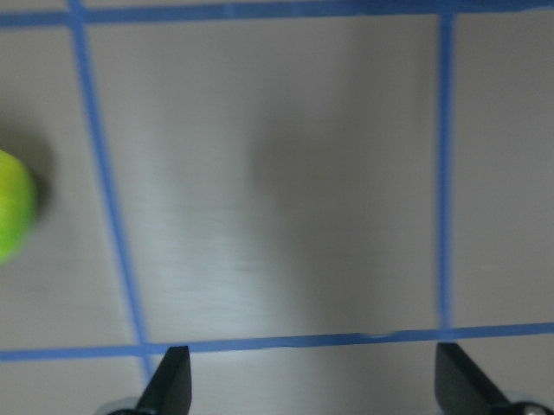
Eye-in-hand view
Query: What is the depth value of the spot at <157, 54>, in cm?
Result: 26.3 centimeters
Query: what is distance of the spot at <104, 259> to the camera
Report lengths in cm.
Result: 29.8 centimeters
Query: So how far is the spot at <432, 60> from the spot at <157, 54>, in cm?
Result: 18.1 centimeters
